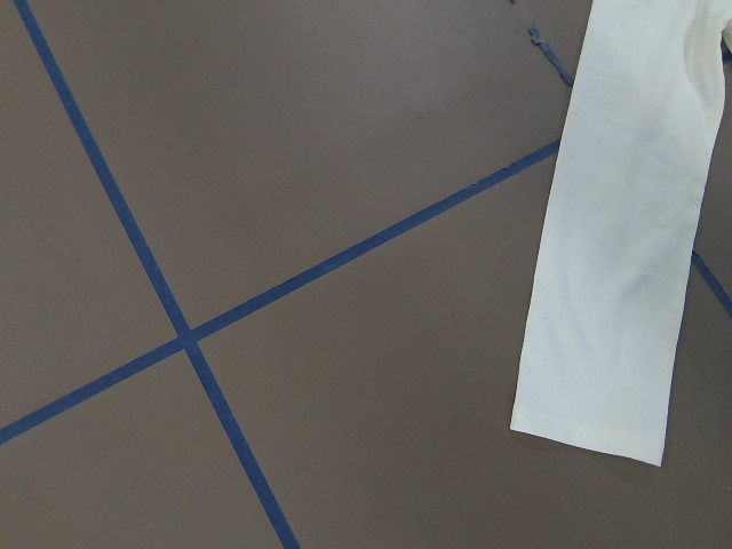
- Answer this for the image: the point at 65,531 closer to the camera than the point at 49,122?
= Yep
- Of the point at 135,474 and the point at 581,120, which sits deeper in the scene?
= point at 581,120
- I need to know which is nearer the camera, the point at 551,125 or the point at 233,418.
= point at 233,418
- need distance the point at 551,125 to the point at 233,418
(Unit: inches)
= 14.5
- Estimate the camera's range to the point at 243,254. (Unit: inches)
= 16.7
